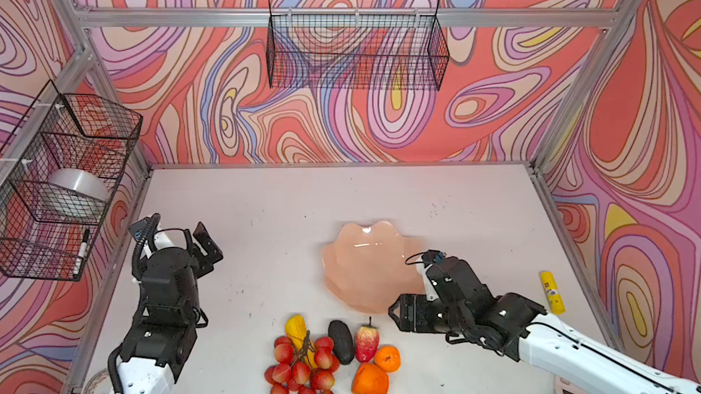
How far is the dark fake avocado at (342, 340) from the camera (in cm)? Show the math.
Endpoints: (335, 319), (349, 362)
Real size ≈ 9.0 cm
Apparent size = sqrt((349 - 335)^2 + (362 - 319)^2) = 45 px
Focal length ≈ 410 px
Distance from the camera = focal length * real size / apparent size = 410 * 9.0 / 45 = 82.0 cm
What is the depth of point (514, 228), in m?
1.106
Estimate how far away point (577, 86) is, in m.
1.070
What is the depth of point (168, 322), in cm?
59.6
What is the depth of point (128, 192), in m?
1.202
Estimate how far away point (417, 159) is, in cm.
127.1
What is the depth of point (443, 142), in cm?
122.6
